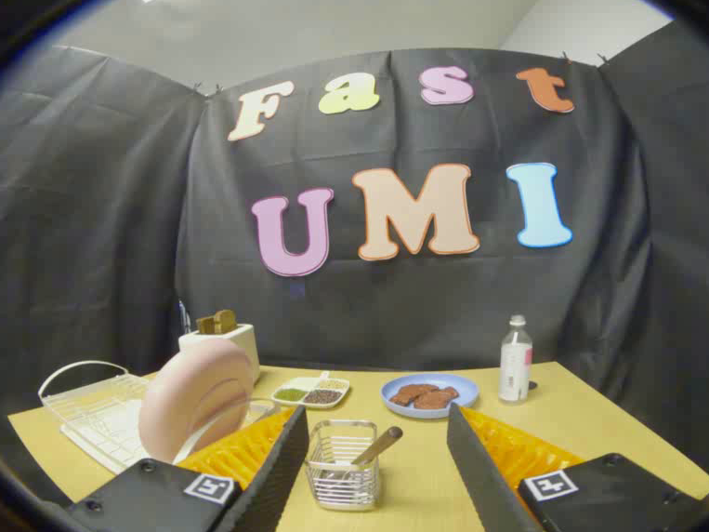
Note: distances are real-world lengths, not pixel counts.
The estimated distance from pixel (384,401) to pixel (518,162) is 84.3 cm.
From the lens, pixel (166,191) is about 105.4 cm away.
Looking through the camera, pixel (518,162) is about 78.7 cm away.
